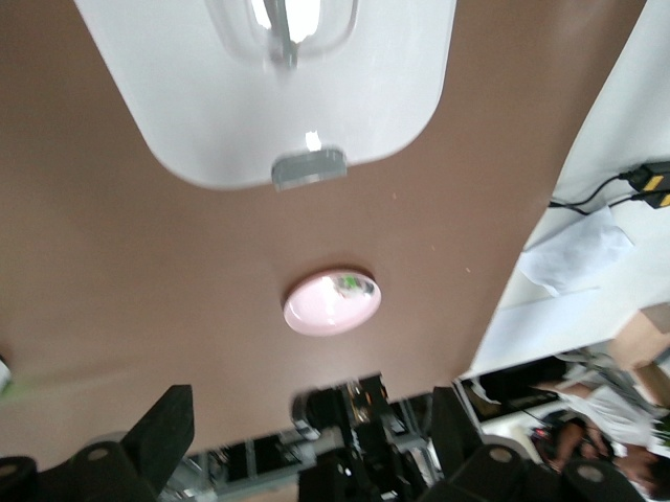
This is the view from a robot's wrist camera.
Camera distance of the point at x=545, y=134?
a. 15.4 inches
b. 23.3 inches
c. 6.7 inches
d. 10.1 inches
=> b
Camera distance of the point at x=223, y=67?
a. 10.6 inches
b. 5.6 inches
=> a
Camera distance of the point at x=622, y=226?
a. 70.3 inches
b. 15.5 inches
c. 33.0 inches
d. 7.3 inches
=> c
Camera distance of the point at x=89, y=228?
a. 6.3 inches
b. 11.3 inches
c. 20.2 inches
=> c
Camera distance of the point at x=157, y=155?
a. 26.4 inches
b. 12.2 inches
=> b
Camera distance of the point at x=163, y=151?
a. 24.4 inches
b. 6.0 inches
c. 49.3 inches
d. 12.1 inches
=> d
